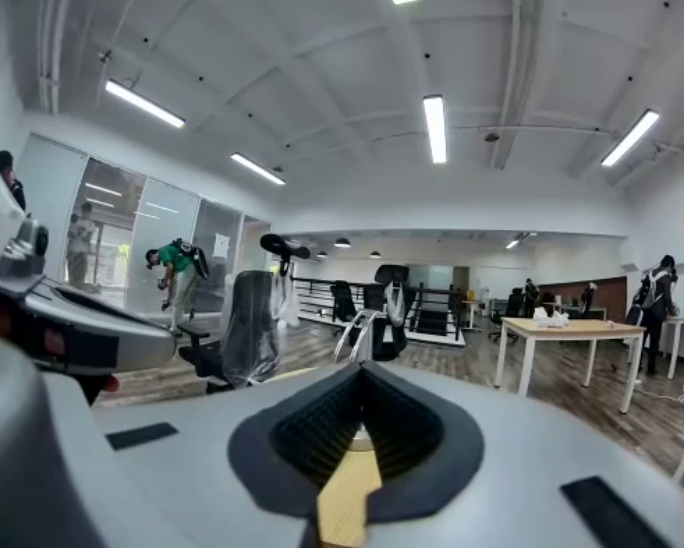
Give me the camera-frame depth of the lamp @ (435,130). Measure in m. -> 1.983 m
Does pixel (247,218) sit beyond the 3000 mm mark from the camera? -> yes
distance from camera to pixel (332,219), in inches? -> 185.9 in
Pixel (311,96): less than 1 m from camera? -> no
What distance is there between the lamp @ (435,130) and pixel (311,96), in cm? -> 199.6 cm
